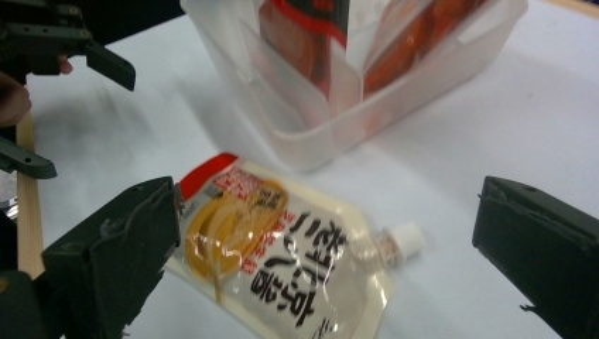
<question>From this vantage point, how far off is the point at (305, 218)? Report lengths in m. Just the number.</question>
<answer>0.190</answer>
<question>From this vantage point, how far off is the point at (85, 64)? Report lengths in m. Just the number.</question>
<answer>0.355</answer>
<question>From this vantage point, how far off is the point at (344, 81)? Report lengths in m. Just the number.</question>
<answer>0.192</answer>
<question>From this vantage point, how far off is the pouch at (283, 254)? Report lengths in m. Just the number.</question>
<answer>0.174</answer>
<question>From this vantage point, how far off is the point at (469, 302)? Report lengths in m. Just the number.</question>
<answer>0.162</answer>
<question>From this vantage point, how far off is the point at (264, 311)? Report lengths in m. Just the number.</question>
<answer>0.162</answer>
